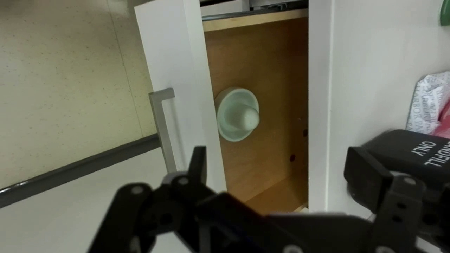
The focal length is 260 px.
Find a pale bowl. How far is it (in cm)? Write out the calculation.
Pixel: (226, 116)
Opposite edges: (234, 87), (241, 140)
Size in pixels = √((241 − 234)² + (140 − 87)²) = 53 px
Real size ≈ 10.4 cm
Depth = focal length × real size / size in pixels = 260 × 10.4 / 53 = 51.0 cm
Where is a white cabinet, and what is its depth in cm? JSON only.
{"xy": [362, 70], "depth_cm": 44.0}
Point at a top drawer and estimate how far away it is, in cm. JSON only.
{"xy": [197, 105], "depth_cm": 32.7}
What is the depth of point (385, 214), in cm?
8.7
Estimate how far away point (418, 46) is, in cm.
54.3
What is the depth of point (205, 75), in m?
0.311
